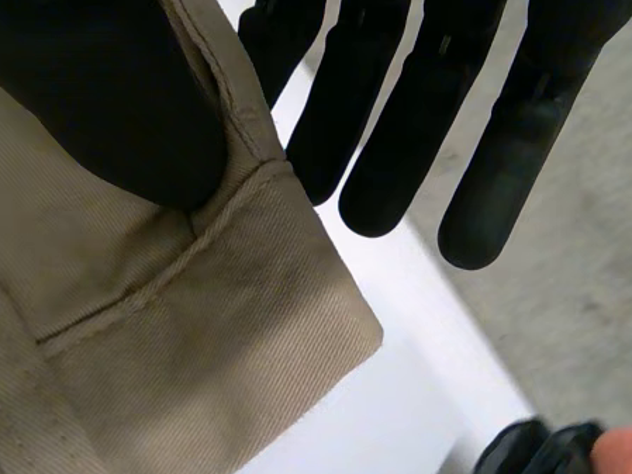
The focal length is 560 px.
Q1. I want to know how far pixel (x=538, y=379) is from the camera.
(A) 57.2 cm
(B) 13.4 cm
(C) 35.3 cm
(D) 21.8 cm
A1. (A)

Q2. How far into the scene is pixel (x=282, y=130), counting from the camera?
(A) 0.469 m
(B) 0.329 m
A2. (A)

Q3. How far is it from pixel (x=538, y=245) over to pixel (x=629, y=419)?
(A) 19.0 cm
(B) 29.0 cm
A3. (A)

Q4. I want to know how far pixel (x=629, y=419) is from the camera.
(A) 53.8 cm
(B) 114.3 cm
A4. (A)

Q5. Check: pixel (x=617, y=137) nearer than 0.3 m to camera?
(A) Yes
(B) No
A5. (B)

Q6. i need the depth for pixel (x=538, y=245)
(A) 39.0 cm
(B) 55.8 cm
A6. (B)

